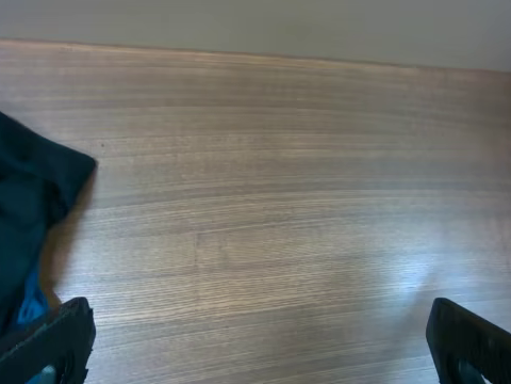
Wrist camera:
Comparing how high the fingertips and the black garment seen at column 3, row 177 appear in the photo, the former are lower.
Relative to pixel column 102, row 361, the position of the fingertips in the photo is higher.
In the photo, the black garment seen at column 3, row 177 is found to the left of the gripper.
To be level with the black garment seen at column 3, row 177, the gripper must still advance 10.0 inches.
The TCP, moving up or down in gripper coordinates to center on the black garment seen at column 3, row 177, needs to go 2.7 inches down.
